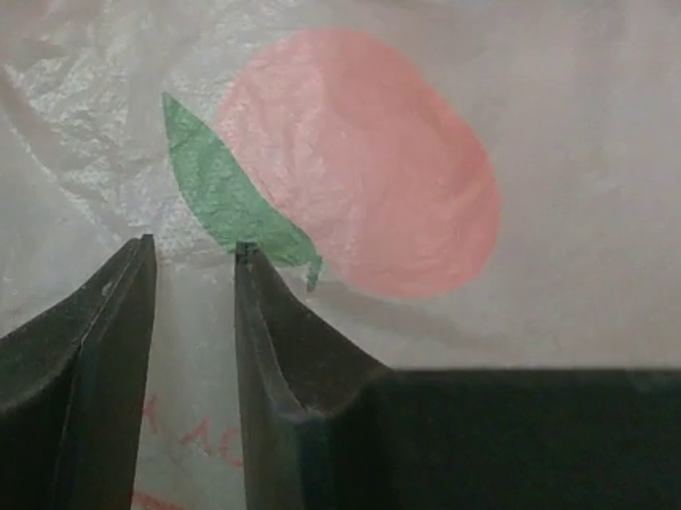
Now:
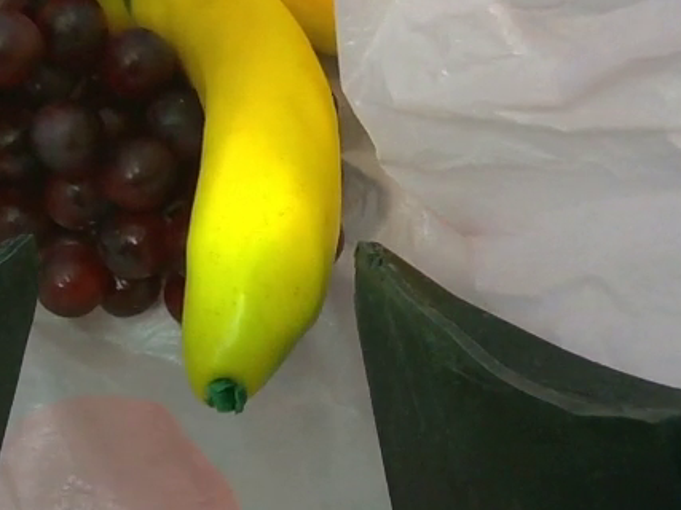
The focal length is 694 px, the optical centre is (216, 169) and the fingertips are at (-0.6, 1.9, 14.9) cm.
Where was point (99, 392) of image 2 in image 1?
[355, 28]
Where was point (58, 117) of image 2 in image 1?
out of view
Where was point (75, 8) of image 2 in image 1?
out of view
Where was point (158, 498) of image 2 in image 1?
[397, 143]
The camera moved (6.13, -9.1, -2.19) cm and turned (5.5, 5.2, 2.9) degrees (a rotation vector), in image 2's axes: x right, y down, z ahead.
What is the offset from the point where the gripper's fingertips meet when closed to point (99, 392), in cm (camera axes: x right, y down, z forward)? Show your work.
In image 1: (355, 28)
Lens distortion: small
With the camera's turn undone = (355, 28) rotated by (-5.5, -5.2, -2.9) degrees = (283, 93)
Shift in y = 93 - 392 = -299 px
Pixels from centre = 93 - 169 = -76 px
Depth = (focal length · move down - pixels from centre · move ahead) / shift = (694 · (-9.1) - (-76) · (-2.19)) / (-299) = (-6315.4 - 166.44) / (-299) = -6481.84 / (-299) = 21.7 cm
Right of the camera = (x - centre x) · depth / focal length = (99 - 216) · 21.7 / 694 = -3.7 cm
Down from the camera = (y - centre y) · depth / focal length = (392 - 169) · 21.7 / 694 = 7.0 cm
Offset = (right, down, depth) - fingertips = (-3.7, 7.0, 21.7) - (-0.6, 1.9, 14.9) = (-3.1, 5.1, 6.8) cm
Between the fingers? no
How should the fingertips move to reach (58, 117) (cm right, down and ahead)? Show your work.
In image 1: out of view, so can't triangulate
Depth by eye ≈ 18.1 cm
Right of the camera = (x - centre x) · depth / focal length = (58 - 216) · 18.1 / 694 = -4.1 cm
Down from the camera = (y - centre y) · depth / focal length = (117 - 169) · 18.1 / 694 = -1.4 cm
Offset = (right, down, depth) - fingertips = (-4.1, -1.4, 18.1) - (-0.6, 1.9, 14.9) = (-3.5, -3.3, 3.2) cm
Between the fingers? no
